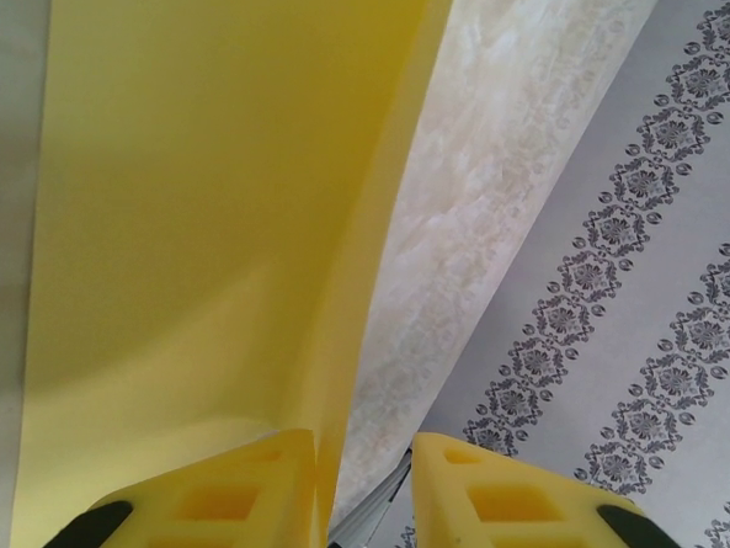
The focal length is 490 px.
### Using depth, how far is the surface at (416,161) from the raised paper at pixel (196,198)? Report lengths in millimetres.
102

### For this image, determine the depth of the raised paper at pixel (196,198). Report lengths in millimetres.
97

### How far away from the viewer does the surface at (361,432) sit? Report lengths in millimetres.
322

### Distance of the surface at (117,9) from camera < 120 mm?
yes

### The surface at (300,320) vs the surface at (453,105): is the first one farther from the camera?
no

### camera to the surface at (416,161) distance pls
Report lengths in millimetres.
180

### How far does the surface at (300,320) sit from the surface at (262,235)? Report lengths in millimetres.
42

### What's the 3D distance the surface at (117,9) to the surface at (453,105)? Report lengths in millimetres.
137

